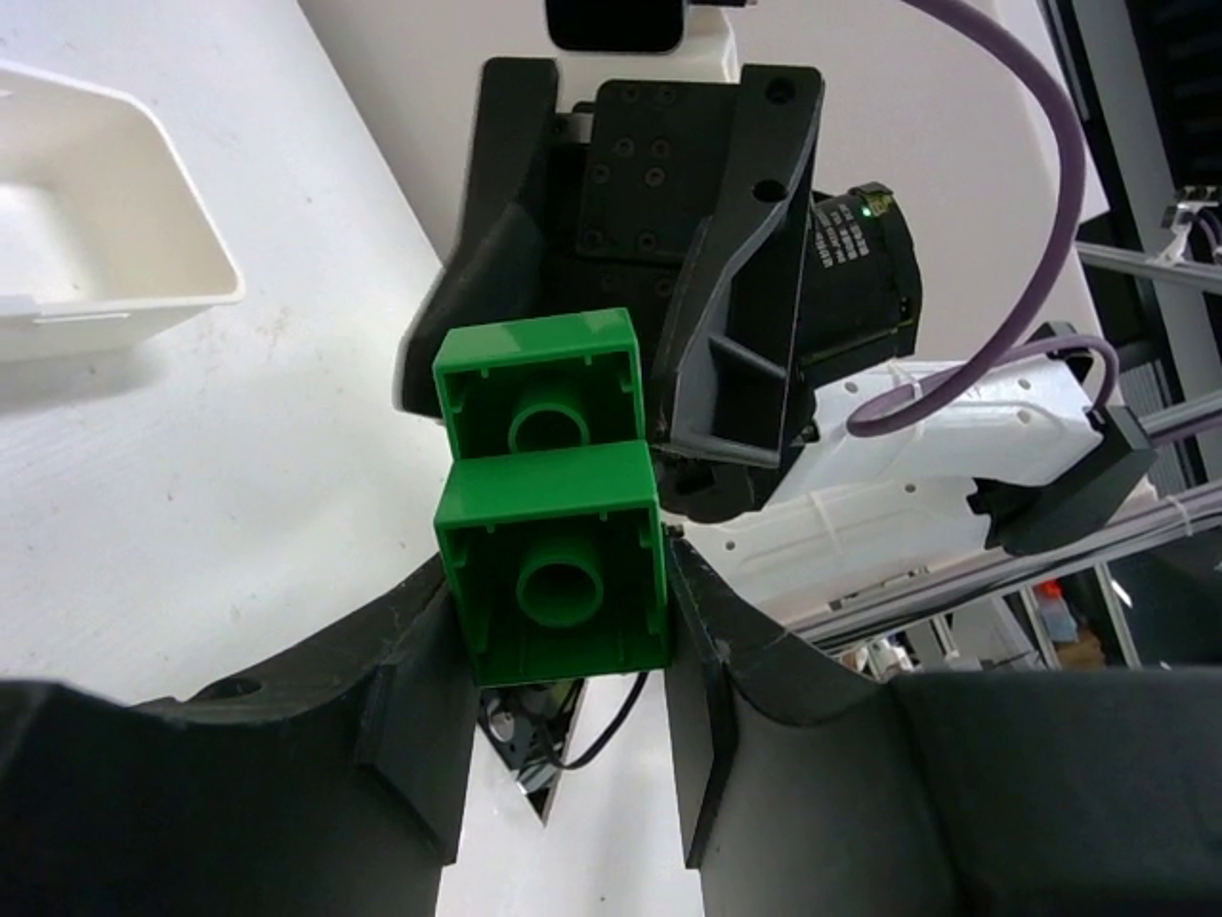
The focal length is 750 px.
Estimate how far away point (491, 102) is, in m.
0.194
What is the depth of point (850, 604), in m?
0.806
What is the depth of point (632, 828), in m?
0.617
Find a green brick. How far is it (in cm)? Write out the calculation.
Location: (531, 383)
Endpoints: (440, 396), (639, 372)
Size in the image = √((639 − 440)² + (396 − 372)²) = 200 px
True size ≈ 3.2 cm
Distance = focal length × true size ÷ size in the image = 750 × 3.2 ÷ 200 = 12.0 cm
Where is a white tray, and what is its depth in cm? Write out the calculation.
Location: (111, 249)
Endpoints: (121, 94), (121, 346)
Size in the image = 346 − 94 = 252 px
True size ≈ 10.7 cm
Distance = focal length × true size ÷ size in the image = 750 × 10.7 ÷ 252 = 31.8 cm
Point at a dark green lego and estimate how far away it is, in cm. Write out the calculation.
Location: (541, 469)
Endpoints: (525, 322), (565, 676)
Size in the image = √((565 − 525)² + (676 − 322)²) = 356 px
True size ≈ 6.1 cm
Distance = focal length × true size ÷ size in the image = 750 × 6.1 ÷ 356 = 12.9 cm
